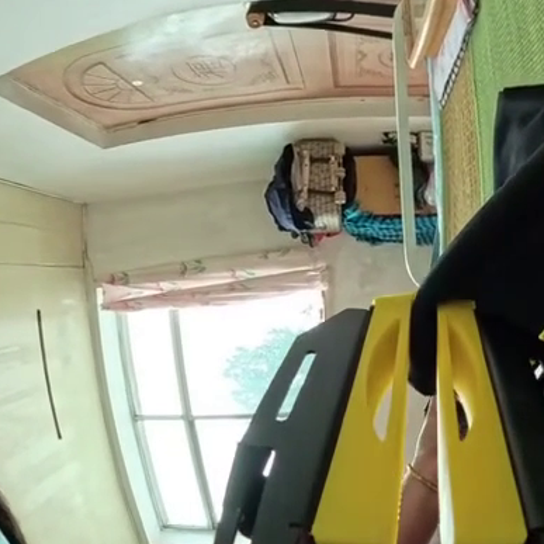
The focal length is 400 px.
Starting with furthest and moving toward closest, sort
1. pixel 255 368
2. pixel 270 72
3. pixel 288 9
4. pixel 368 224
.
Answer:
1. pixel 255 368
2. pixel 368 224
3. pixel 270 72
4. pixel 288 9

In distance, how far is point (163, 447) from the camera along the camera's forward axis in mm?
5103

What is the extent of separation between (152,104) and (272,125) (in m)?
0.895

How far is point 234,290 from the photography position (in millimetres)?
4382

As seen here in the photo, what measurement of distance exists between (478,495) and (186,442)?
5509 millimetres

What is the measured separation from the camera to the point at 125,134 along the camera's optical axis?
318.9 cm

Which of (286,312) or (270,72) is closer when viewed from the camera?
(270,72)

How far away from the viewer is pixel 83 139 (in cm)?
307.5

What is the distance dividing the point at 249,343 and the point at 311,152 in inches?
93.62

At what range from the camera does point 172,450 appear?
5.067m

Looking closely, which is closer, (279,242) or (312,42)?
(312,42)

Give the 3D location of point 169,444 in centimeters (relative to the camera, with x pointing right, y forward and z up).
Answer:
(-148.0, 507.5, -219.2)

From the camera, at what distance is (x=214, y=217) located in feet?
14.401

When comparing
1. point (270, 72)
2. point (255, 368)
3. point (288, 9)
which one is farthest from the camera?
point (255, 368)

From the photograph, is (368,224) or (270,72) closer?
(270,72)

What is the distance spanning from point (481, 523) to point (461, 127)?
108.9cm

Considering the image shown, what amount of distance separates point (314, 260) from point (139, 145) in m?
2.002

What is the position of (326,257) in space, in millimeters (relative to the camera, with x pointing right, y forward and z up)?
(561, 4153, 148)

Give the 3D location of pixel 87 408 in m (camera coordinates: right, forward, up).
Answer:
(-2.420, 4.782, -1.585)

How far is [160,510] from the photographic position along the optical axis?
5.232 metres

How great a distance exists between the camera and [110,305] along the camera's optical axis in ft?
15.704

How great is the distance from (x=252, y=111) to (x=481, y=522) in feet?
10.179

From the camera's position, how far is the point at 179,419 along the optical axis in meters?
5.001
